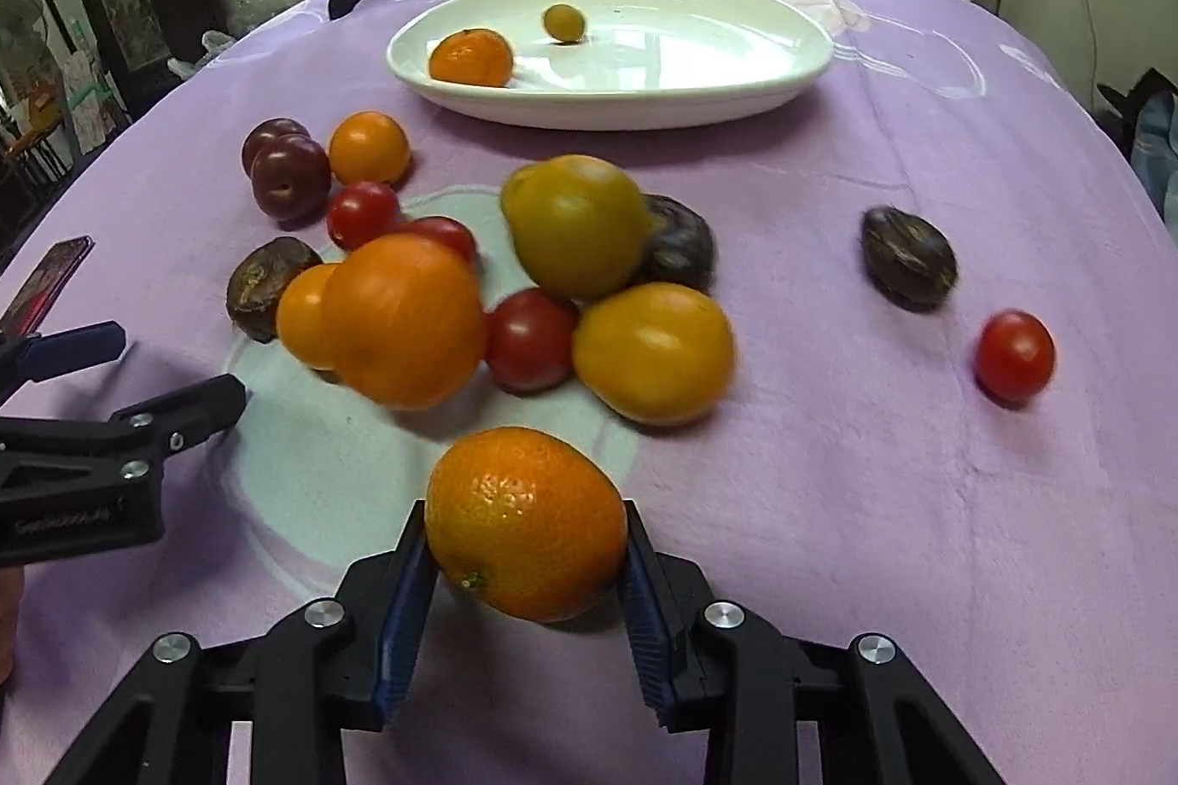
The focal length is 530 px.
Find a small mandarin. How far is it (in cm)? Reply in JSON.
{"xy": [527, 532], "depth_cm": 9.0}
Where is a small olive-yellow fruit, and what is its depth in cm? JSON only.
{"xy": [563, 23], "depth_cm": 27.8}
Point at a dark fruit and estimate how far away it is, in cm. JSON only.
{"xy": [906, 259], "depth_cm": 13.8}
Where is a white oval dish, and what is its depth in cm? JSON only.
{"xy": [609, 100], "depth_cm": 17.6}
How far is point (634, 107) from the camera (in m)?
0.178
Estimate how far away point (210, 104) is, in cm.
35.5
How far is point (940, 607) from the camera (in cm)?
9.5
